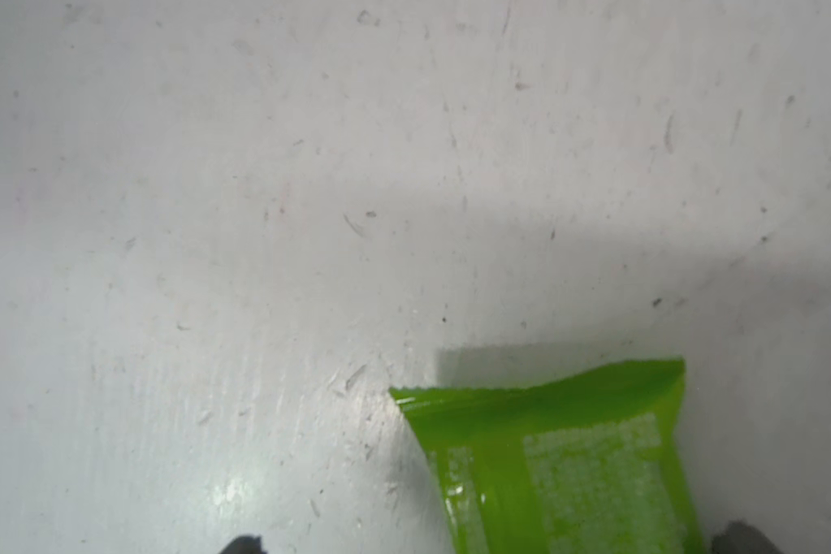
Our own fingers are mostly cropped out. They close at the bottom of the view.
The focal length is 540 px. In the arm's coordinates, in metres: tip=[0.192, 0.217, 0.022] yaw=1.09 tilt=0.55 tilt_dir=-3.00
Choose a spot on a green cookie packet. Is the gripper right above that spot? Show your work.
Green cookie packet: at (554, 464)
Where the gripper would land: (472, 552)
Offset right in the picture ≈ 0.014 m
Offset up in the picture ≈ 0.016 m
Picture right, in the arm's axes = (cos(yaw), sin(yaw)) = (cos(1.09), sin(1.09)) = (0.462, 0.887)
Picture up, in the arm's axes = (-sin(yaw), cos(yaw)) = (-0.887, 0.462)
Move = offset right × picture right + offset up × picture up = 0.014 × (0.462, 0.887) + 0.016 × (-0.887, 0.462) = (-0.008, 0.020) m
New position = tip + move = (0.192, 0.217) + (-0.008, 0.020) = (0.184, 0.237) m
Distance to move = √((-0.008)² + 0.020²) = 0.022 m
Lined up (within 0.02 m)? 0.022 ≥ 0.02, so no
